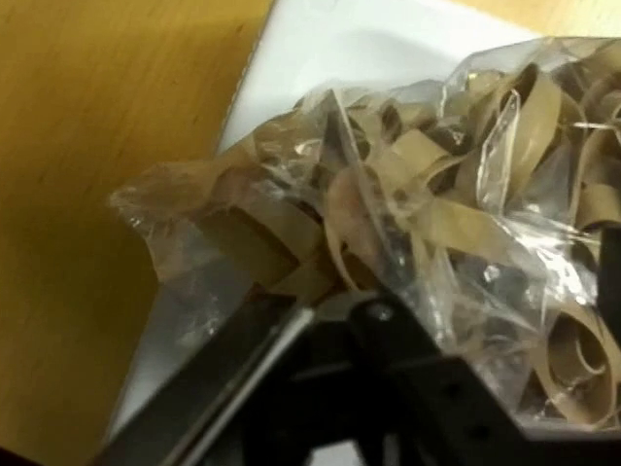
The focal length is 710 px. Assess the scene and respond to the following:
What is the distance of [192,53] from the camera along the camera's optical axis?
1.539 ft

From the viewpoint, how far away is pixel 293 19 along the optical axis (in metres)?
0.304

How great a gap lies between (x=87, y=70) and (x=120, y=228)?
0.104 metres

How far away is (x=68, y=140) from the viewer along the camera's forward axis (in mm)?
481

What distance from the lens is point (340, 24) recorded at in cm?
30.3

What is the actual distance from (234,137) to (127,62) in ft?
0.637

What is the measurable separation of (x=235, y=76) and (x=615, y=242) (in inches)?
14.00

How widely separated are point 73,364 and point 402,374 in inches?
17.00

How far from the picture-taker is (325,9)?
302mm

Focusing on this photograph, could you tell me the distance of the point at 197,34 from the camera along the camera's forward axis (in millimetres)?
468

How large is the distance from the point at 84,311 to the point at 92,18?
191mm

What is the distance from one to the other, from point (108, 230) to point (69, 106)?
84 millimetres

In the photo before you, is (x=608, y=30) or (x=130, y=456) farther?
(x=608, y=30)

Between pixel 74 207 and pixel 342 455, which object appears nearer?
pixel 342 455

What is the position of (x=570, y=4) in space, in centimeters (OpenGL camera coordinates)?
(16.8, 14.8, -44.1)

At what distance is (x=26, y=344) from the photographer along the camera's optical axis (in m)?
0.496

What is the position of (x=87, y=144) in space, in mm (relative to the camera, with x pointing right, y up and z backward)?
(-143, 58, -480)

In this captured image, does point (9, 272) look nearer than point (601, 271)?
No

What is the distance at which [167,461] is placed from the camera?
96 millimetres

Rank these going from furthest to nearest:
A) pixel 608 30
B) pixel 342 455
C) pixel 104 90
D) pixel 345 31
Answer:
1. pixel 104 90
2. pixel 608 30
3. pixel 342 455
4. pixel 345 31

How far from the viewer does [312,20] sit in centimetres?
30.4

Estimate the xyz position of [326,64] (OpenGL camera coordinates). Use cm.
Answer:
(0.7, 7.3, -30.6)

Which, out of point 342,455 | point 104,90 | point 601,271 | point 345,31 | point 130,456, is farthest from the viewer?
point 104,90
